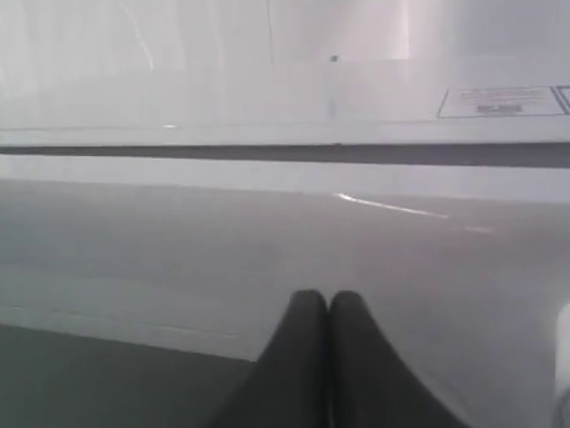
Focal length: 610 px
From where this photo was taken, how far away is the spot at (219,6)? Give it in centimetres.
62.8 cm
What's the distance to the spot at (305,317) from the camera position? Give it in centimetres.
10.3 cm
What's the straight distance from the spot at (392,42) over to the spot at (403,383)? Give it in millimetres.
542 mm
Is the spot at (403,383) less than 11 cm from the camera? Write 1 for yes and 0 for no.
1
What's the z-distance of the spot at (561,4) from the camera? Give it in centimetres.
52.3 cm
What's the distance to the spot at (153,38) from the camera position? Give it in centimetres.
66.7 cm
